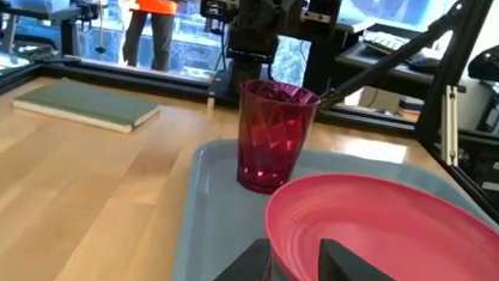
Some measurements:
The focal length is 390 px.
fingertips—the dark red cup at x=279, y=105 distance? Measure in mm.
310 mm away.
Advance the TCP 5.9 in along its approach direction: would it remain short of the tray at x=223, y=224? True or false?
true
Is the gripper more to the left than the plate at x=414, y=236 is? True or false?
true
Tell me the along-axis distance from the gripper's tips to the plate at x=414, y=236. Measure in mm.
It's 296 mm.
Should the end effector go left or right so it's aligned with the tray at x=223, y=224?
Easy: left.
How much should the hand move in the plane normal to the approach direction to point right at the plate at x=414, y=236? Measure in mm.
Move 167 mm right and 145 mm down.
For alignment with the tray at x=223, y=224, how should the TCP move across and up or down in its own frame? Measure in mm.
Move the gripper 46 mm left and 118 mm down.
